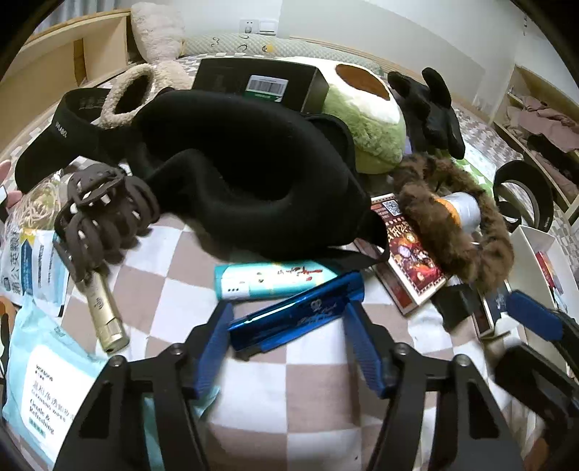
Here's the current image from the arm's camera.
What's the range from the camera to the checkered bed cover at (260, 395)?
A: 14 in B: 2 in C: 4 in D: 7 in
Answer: C
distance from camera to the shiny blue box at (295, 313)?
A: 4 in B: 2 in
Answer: A
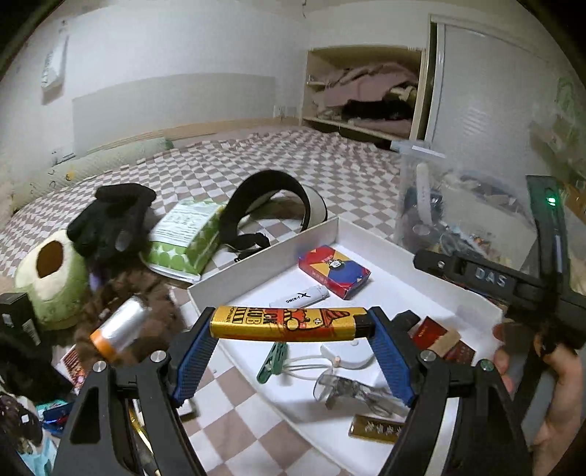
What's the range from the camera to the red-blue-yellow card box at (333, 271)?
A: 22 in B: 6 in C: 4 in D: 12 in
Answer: D
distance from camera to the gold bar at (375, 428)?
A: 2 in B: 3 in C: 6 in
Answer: C
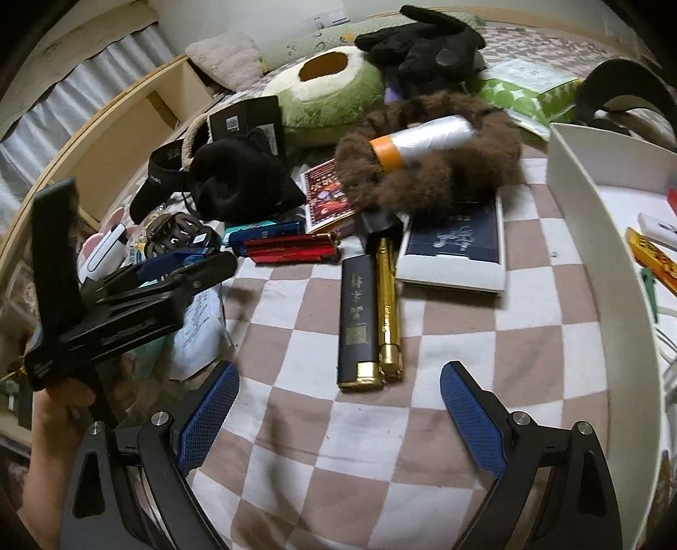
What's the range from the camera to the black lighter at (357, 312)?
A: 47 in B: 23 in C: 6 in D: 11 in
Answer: C
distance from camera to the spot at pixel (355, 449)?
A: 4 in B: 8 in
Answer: A
